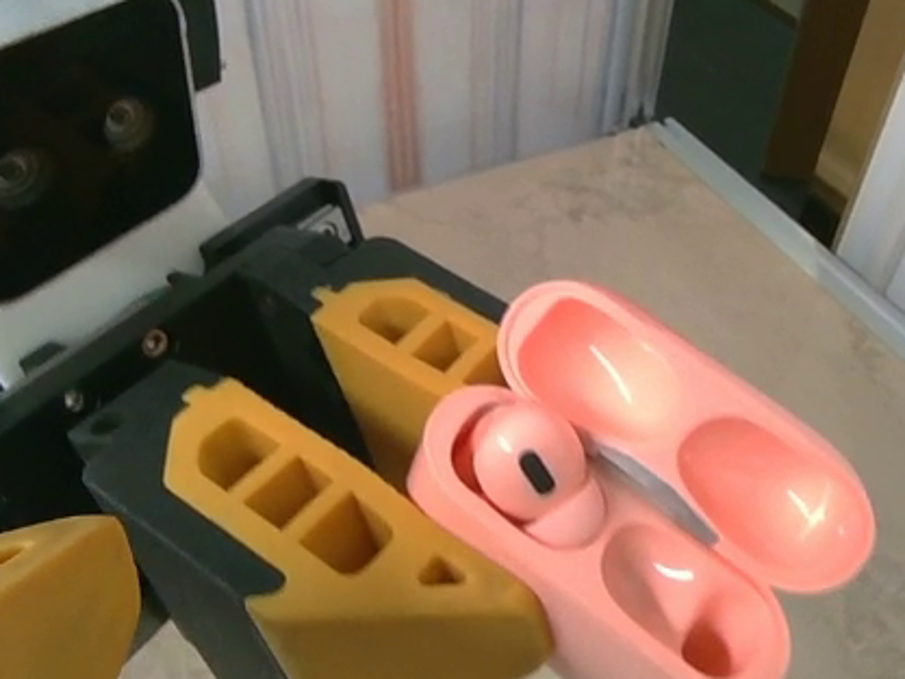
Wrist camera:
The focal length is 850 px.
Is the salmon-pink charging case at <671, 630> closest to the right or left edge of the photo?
Right

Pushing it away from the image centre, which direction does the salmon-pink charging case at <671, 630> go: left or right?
Right

